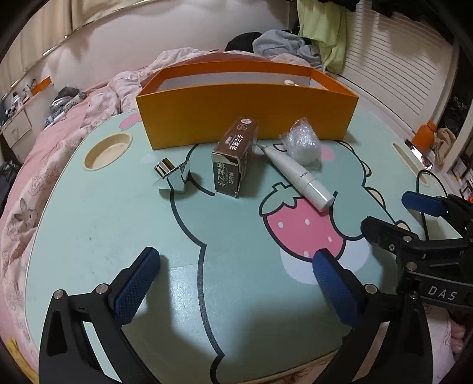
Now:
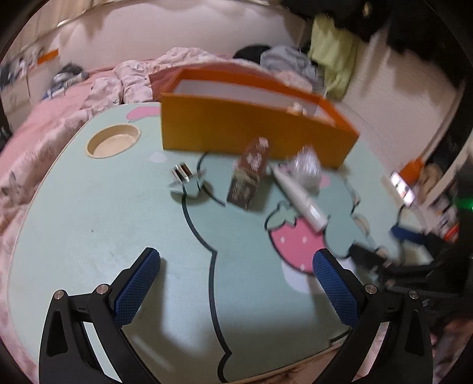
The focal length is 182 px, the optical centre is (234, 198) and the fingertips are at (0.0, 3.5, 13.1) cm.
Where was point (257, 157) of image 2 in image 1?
[237, 138]
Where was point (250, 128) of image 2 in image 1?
[237, 112]
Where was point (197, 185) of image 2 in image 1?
[181, 178]
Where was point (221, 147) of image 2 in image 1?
[210, 136]
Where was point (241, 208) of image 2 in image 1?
[231, 196]
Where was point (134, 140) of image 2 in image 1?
[126, 146]
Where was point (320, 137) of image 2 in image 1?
[314, 108]
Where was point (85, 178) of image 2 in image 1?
[84, 190]
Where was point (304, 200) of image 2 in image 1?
[302, 178]
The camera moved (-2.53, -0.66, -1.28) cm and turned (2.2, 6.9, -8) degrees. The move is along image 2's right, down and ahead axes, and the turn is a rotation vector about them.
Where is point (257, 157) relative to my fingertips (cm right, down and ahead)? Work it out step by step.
In image 1: (237, 138)
Lens distortion: small
Without the rotation = (237, 138) rotated by (-2.2, -6.9, 8) degrees = (223, 145)
Parallax in x = 223 - 257 = -34 px
Pixels from centre = 223 - 234 = -11 px
Depth = (focal length * move right - pixels from centre * move ahead) / parallax = (182 * (-2.53) - (-11) * (-1.28)) / (-34) = (-460.46 - 14.08) / (-34) = -474.54 / (-34) = 14.0 cm
Right of the camera = (x - centre x) * depth / focal length = (257 - 234) * 14.0 / 182 = 1.8 cm
Down from the camera = (y - centre y) * depth / focal length = (157 - 198) * 14.0 / 182 = -3.2 cm
Offset = (right, down, depth) - fingertips = (1.8, -3.2, 14.0) - (0.0, 3.5, 13.1) = (1.8, -6.7, 0.9) cm
Would the fingertips close on that exact spot? no
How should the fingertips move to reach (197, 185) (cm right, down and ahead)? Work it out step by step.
In image 1: (181, 178)
Lens distortion: small
Without the rotation = (181, 178) rotated by (-2.2, -6.9, 8) degrees = (160, 175)
Parallax in x = 160 - 197 = -37 px
Pixels from centre = 160 - 234 = -74 px
Depth = (focal length * move right - pixels from centre * move ahead) / parallax = (182 * (-2.53) - (-74) * (-1.28)) / (-37) = (-460.46 - 94.72) / (-37) = -555.18 / (-37) = 15.0 cm
Right of the camera = (x - centre x) * depth / focal length = (197 - 234) * 15.0 / 182 = -3.0 cm
Down from the camera = (y - centre y) * depth / focal length = (185 - 198) * 15.0 / 182 = -1.1 cm
Offset = (right, down, depth) - fingertips = (-3.0, -1.1, 15.0) - (0.0, 3.5, 13.1) = (-3.0, -4.6, 1.9) cm
Would the fingertips close on that exact spot? no
